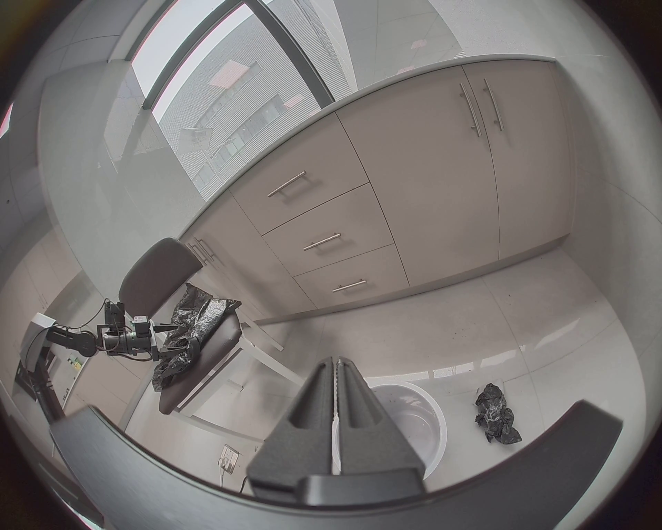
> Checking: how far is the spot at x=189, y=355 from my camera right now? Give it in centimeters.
The camera is 35.0 centimeters from the spot at x=189, y=355.
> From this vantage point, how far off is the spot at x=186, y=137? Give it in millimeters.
Looks like 866 millimeters.
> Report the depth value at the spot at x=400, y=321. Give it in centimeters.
Around 72.1 centimeters.
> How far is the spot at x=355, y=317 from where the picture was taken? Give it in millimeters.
867 millimeters.
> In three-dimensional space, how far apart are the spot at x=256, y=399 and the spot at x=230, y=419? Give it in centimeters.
Somewhere around 19.7 centimeters.
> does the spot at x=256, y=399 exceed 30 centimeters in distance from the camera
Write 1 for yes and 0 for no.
1
